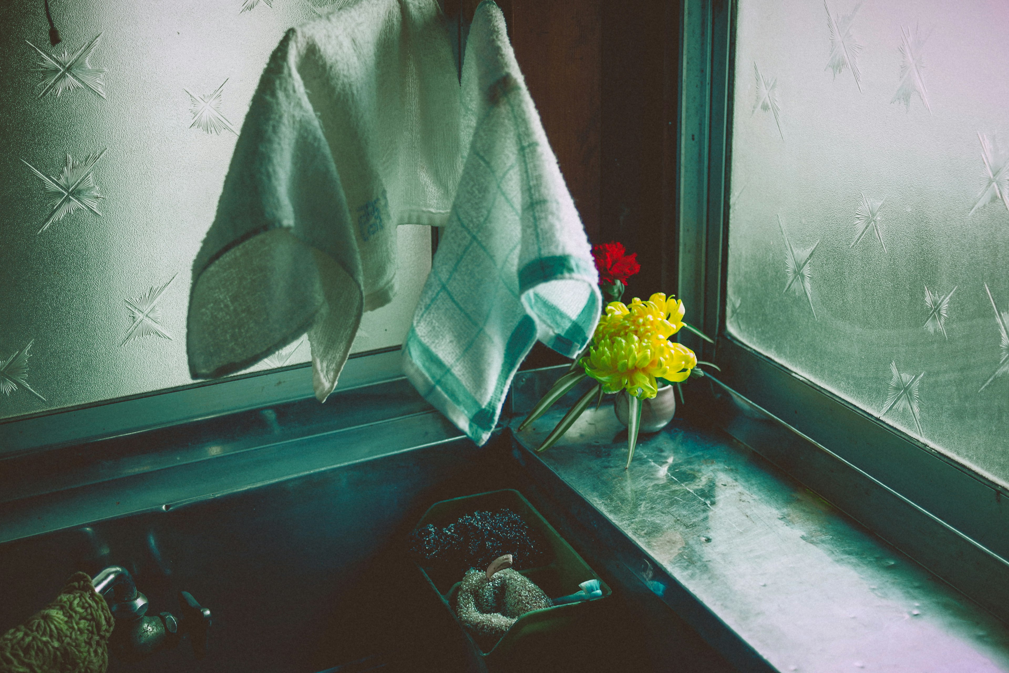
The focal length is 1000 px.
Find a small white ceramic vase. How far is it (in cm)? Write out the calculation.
Position in the image: (650, 409)
Endpoints: (616, 412), (675, 407)
Span in pixels = √((675 − 616)² + (412 − 407)²) = 59 px
True span ≈ 6.0 cm
Distance = focal length × true span / span in pixels = 1000 × 6.0 / 59 = 101.7 cm
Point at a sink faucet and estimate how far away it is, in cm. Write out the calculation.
Position in the image: (144, 627)
Endpoints: (95, 590), (206, 644)
Span in pixels = √((206 − 95)² + (644 − 590)²) = 123 px
True span ≈ 9.9 cm
Distance = focal length × true span / span in pixels = 1000 × 9.9 / 123 = 80.5 cm
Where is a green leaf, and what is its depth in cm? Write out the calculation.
Position in the image: (554, 396)
Endpoints: (519, 428), (583, 371)
Span in pixels = √((583 − 519)² + (428 − 371)²) = 86 px
True span ≈ 8.6 cm
Distance = focal length × true span / span in pixels = 1000 × 8.6 / 86 = 100.0 cm
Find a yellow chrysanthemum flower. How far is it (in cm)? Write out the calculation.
Position in the image: (639, 346)
Endpoints: (595, 378), (684, 312)
Span in pixels = √((684 − 595)² + (378 − 312)²) = 111 px
True span ≈ 10.5 cm
Distance = focal length × true span / span in pixels = 1000 × 10.5 / 111 = 94.6 cm
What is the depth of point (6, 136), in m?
0.84
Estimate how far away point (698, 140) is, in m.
1.02
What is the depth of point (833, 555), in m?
0.84
